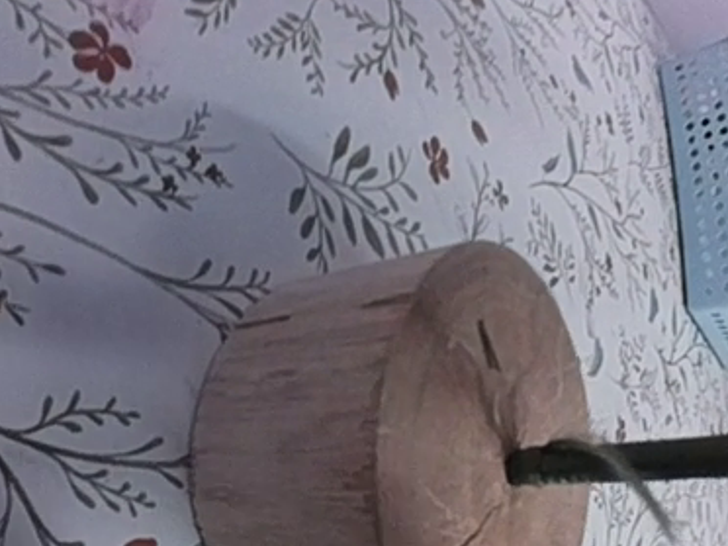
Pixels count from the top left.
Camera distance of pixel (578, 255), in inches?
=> Close to 12.7in.
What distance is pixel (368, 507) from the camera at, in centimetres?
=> Pixel (368, 507) sits about 10.3cm away.
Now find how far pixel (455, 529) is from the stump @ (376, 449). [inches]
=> I get 1.0in.
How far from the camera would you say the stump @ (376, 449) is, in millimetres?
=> The depth is 105mm.
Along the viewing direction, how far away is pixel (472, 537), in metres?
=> Approximately 0.119m.
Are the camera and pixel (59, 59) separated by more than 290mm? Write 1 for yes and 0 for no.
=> 0
